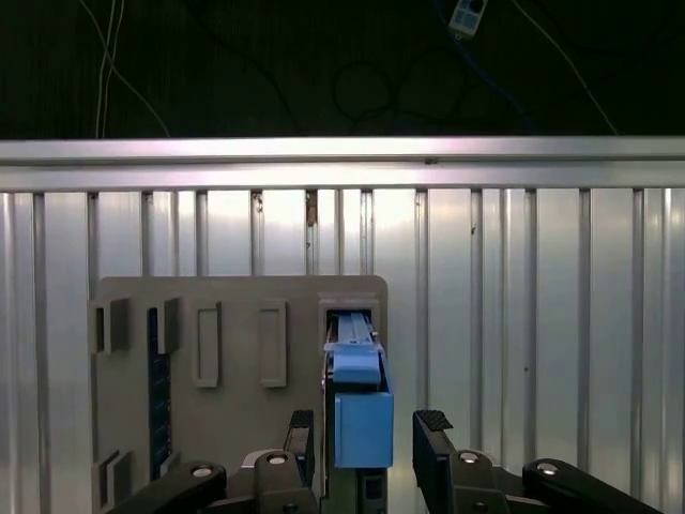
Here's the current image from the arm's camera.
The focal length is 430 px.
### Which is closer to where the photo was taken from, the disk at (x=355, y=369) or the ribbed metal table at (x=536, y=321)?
the disk

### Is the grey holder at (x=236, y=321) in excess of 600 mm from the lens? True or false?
false

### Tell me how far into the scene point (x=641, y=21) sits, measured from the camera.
1136 mm

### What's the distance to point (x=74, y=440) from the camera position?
311 mm

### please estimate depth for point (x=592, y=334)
311 mm

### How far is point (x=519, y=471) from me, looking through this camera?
312 mm

